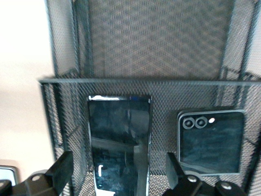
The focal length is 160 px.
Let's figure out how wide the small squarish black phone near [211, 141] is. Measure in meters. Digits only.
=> 0.078
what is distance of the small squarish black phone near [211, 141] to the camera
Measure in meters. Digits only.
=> 0.185
